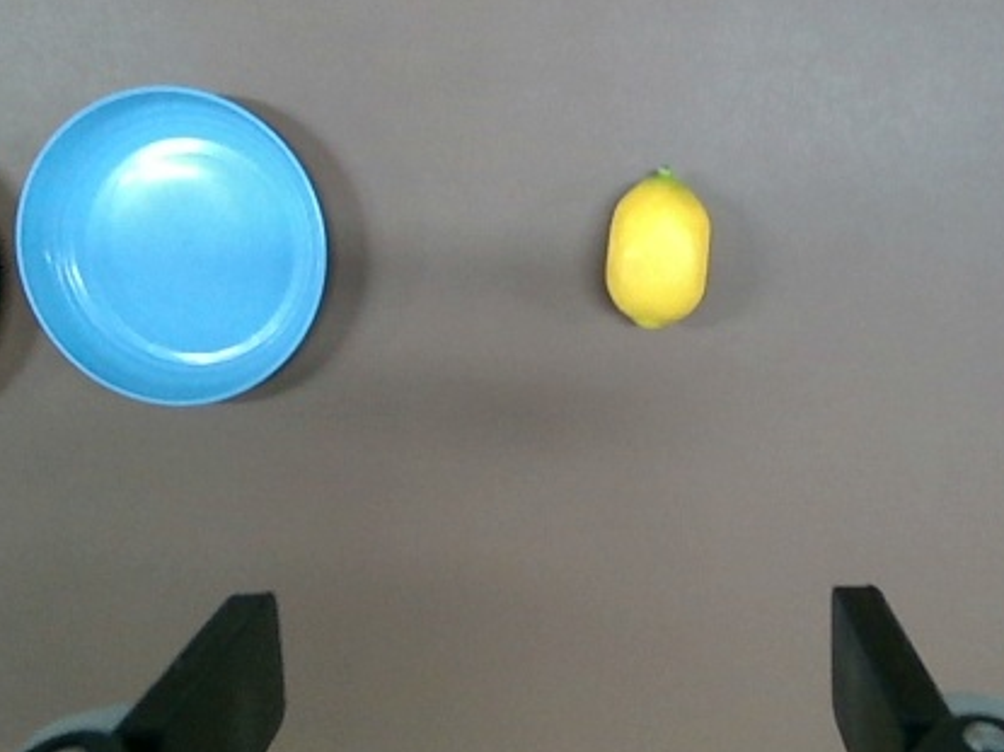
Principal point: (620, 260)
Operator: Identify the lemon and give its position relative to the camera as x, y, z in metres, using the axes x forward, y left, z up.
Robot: (0.519, -0.022, 0.019)
